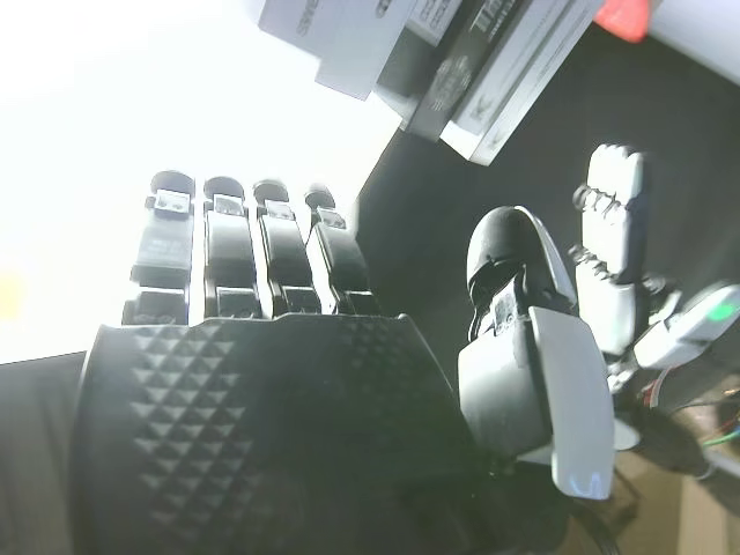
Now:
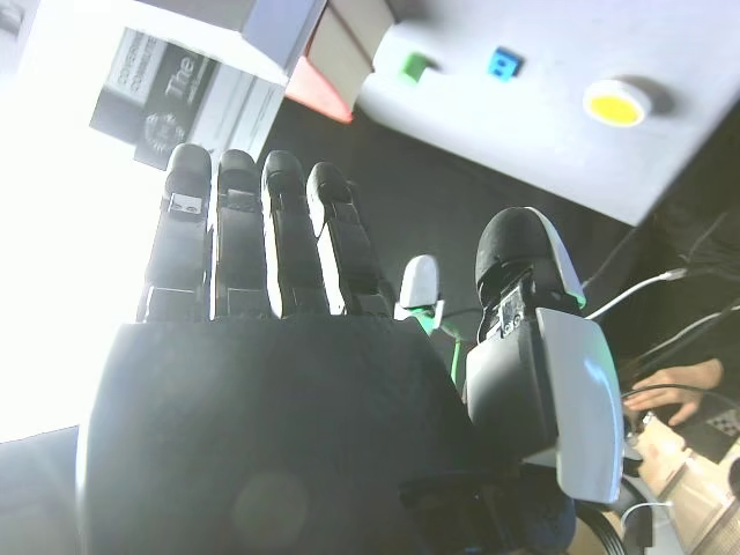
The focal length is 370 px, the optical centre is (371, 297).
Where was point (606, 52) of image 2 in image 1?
out of view
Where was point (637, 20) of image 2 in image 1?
out of view
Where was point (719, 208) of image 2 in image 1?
out of view
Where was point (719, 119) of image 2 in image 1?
out of view
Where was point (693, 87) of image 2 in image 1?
out of view
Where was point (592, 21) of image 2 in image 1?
out of view
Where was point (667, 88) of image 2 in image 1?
out of view
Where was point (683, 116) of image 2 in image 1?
out of view
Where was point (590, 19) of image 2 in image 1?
out of view
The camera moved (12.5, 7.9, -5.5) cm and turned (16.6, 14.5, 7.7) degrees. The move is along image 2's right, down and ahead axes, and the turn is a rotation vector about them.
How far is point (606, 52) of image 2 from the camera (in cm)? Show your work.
Match in image 1: out of view, so can't triangulate
Depth ≈ 27.0 cm
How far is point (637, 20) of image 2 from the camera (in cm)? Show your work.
Match in image 1: out of view, so can't triangulate
Depth ≈ 22.8 cm
